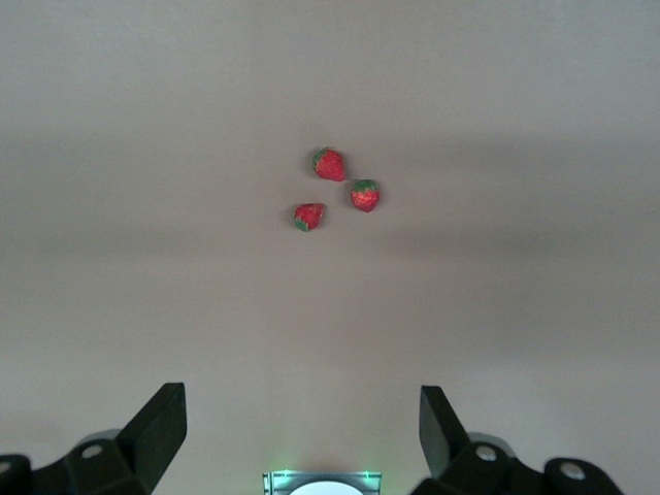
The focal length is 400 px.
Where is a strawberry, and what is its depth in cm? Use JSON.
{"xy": [328, 162], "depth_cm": 42.1}
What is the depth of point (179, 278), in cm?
50.3
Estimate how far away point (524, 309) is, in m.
0.528
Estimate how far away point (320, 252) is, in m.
0.491
